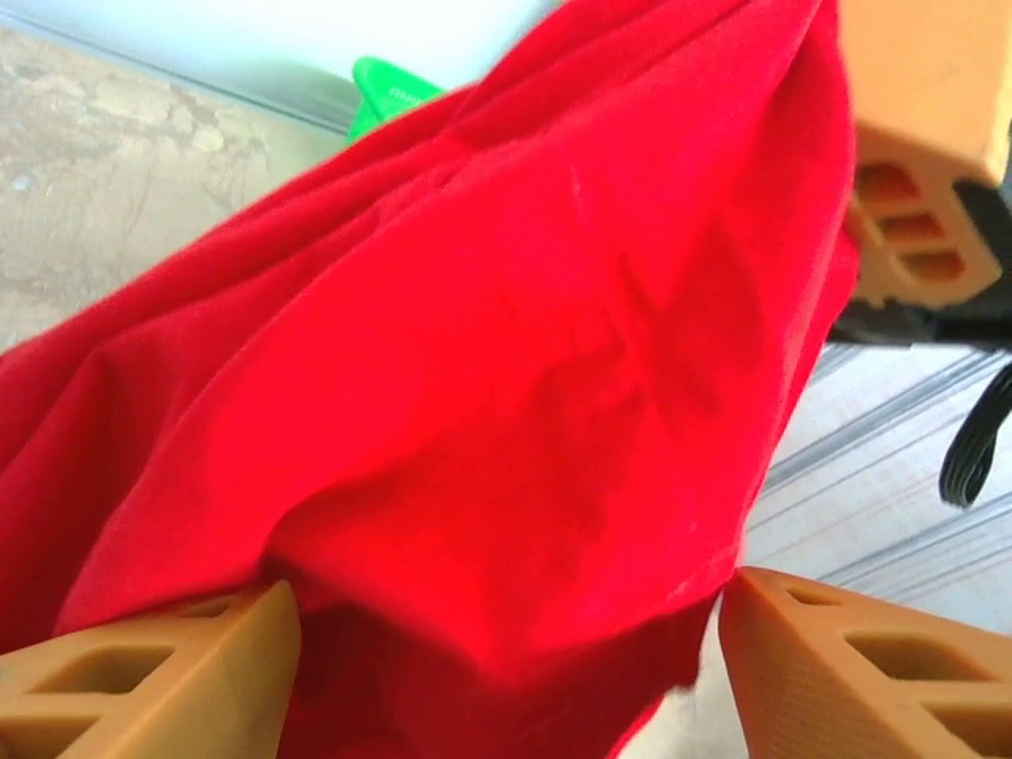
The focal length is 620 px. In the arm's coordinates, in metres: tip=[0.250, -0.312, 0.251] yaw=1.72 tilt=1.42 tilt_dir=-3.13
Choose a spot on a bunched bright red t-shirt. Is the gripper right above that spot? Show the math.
Bunched bright red t-shirt: at (522, 364)
Where the gripper would land: (504, 600)
Error right in the picture ≈ -0.020 m, ignoring height (the point only appears right of the landing spot because of the viewpoint)
Error up in the picture ≈ 0.017 m
Picture right, in the arm's axes = (cos(yaw), sin(yaw)) = (cos(1.72), sin(1.72)) = (-0.149, 0.989)
Picture up, in the arm's axes = (-sin(yaw), cos(yaw)) = (-0.989, -0.149)
Move = error right × picture right + error up × picture up = -0.020 × (-0.149, 0.989) + 0.017 × (-0.989, -0.149) = (-0.014, -0.022) m
Goal = tip + move = (0.250, -0.312) + (-0.014, -0.022) = (0.236, -0.334) m
Distance to move = √((-0.014)² + (-0.022)²) = 0.026 m
Lined up (within 0.02 m)? 0.026 ≥ 0.02, so no
